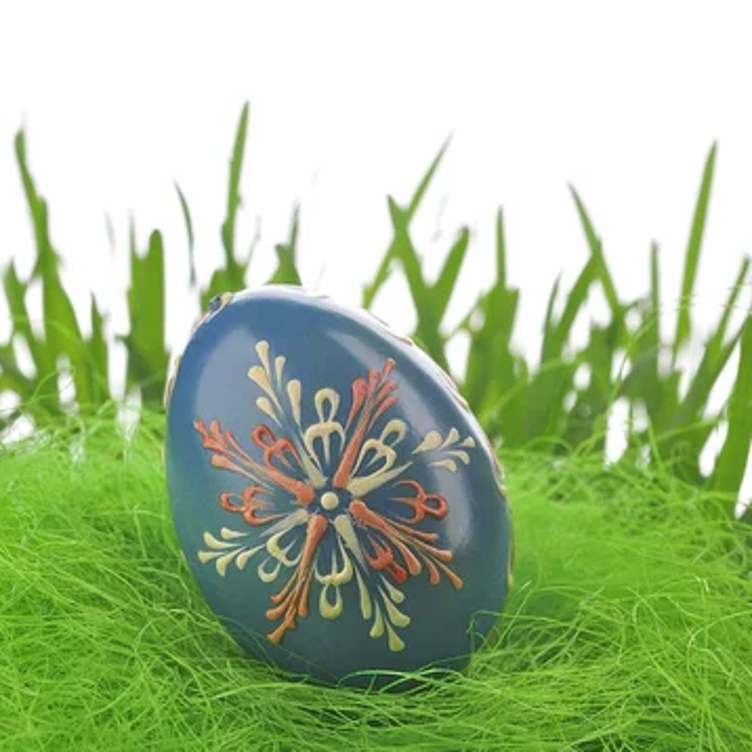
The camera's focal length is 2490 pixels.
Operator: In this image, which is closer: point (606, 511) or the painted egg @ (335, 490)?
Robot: painted egg @ (335, 490)
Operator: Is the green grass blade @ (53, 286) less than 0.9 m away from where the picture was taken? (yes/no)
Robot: yes
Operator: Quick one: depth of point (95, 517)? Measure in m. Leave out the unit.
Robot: 0.354
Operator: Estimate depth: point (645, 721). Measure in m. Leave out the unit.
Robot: 0.327
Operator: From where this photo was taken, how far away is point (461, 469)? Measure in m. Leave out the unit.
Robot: 0.322
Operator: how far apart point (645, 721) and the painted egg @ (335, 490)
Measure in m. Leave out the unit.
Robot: 0.052
